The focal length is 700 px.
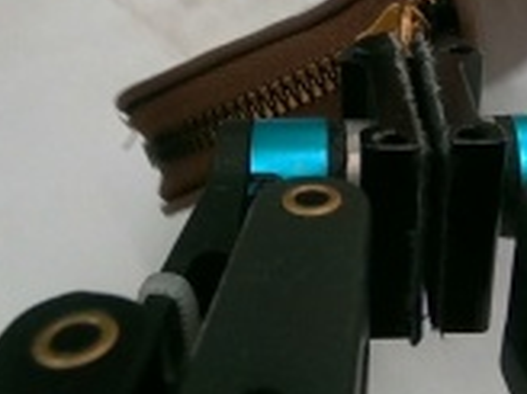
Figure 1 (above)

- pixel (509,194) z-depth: 0.089 meters
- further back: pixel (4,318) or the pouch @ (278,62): Pixel (4,318)
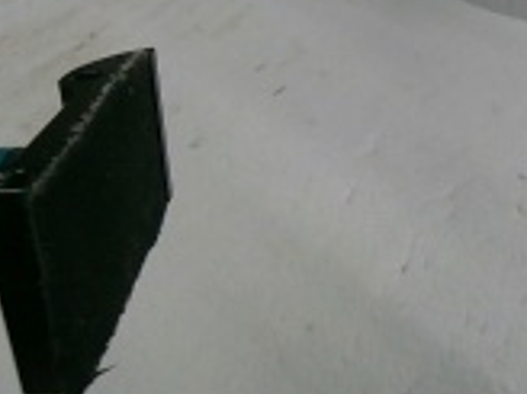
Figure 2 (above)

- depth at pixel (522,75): 0.209 meters
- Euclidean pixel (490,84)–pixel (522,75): 0.011 meters
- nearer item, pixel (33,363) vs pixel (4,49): Pixel (33,363)
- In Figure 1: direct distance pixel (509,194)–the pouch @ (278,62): 0.088 meters
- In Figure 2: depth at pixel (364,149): 0.204 meters
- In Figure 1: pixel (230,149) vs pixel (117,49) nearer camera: Pixel (230,149)
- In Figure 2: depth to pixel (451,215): 0.182 meters
